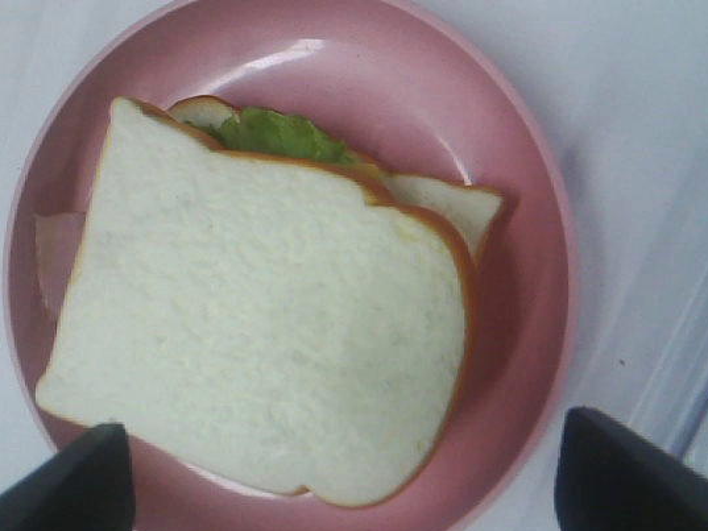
Query: Does the direction the gripper faces take it within 40mm of the bread at (266,316)? (yes/no)
Result: Yes.
Query: After going 36mm forward, am I still short of the bread at (266,316)? (yes/no)
Result: Yes.
